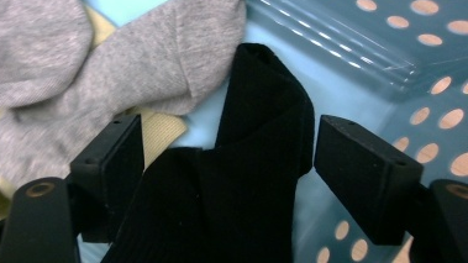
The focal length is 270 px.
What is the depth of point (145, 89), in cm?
12.3
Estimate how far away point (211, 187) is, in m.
0.128
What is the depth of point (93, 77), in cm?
13.2
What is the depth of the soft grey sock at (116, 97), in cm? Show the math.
Real size ≈ 13.5 cm
Endpoints: (6, 178), (244, 4)
Size in the image = √((244 - 6)² + (178 - 4)²) = 295 px
Depth = focal length × real size / size in the image = 270 × 13.5 / 295 = 12.4 cm
